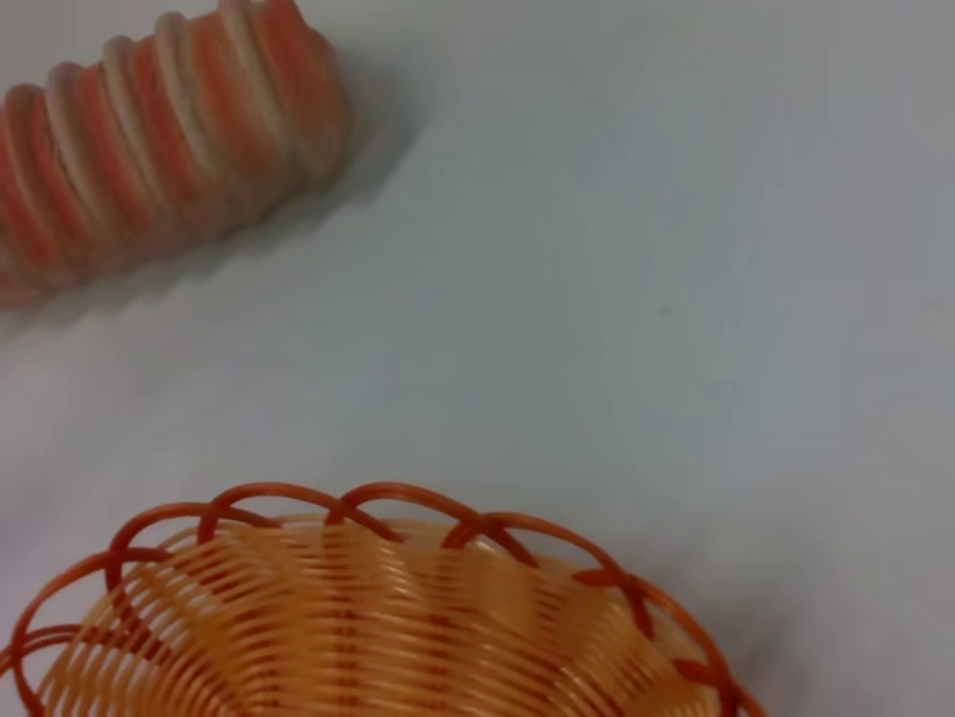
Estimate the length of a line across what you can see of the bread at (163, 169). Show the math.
Physical span ≈ 6.3 cm
Edge pixels: (116, 37), (190, 246)
Apparent span = sqrt((190 - 116)^2 + (246 - 37)^2) = 222 px
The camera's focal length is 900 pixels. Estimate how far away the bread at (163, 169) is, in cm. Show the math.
Depth = focal length * physical span / apparent span = 900 * 6.3 / 222 = 25.5 cm
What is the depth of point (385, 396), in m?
0.25
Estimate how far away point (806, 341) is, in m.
0.23
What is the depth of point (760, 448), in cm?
22.4
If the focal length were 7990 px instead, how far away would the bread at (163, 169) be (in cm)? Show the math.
Depth = focal length * physical span / apparent span = 7990 * 6.3 / 222 = 226.7 cm
